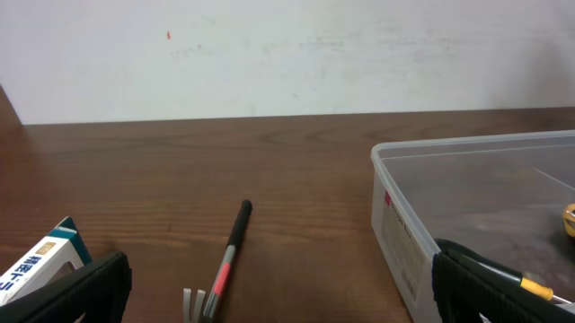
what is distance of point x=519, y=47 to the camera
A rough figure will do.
I'd say 22 inches.
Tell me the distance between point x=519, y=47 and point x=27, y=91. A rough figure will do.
About 39 inches apart.
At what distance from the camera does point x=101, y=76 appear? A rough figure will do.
Roughly 23 inches from the viewpoint.
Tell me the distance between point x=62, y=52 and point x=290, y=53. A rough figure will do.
17 inches or so.
